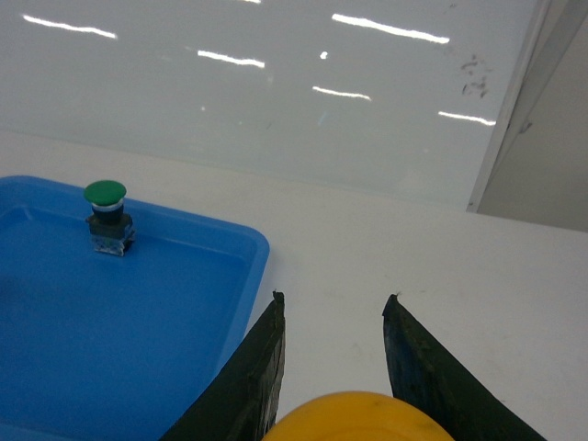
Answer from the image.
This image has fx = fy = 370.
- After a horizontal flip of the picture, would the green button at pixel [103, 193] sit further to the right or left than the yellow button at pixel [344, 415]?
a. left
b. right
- b.
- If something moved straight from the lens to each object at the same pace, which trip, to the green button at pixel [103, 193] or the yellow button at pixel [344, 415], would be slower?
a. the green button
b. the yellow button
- a.
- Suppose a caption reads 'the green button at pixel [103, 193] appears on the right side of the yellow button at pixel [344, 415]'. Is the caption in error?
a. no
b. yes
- b.
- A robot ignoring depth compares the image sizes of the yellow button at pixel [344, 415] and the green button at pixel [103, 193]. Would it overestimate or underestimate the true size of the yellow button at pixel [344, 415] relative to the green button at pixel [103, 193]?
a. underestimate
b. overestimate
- b.
